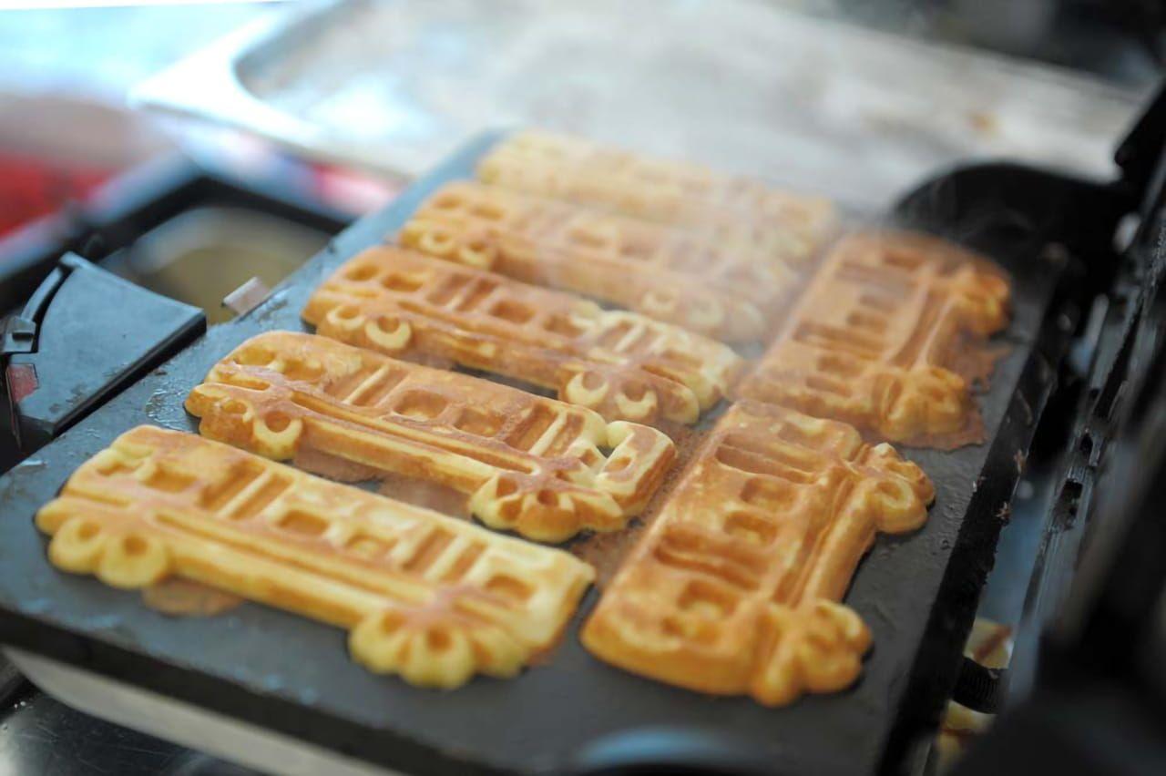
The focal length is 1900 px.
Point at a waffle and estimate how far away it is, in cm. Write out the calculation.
Position in the image: (316, 556)
Endpoints: (65, 491), (563, 621)
Apparent size = √((563 − 65)² + (621 − 491)²) = 515 px
True size ≈ 12.0 cm
Distance from the camera = focal length × true size / apparent size = 1900 × 12.0 / 515 = 44.3 cm
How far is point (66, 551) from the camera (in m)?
0.439
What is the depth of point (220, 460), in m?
0.466
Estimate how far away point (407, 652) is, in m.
0.421
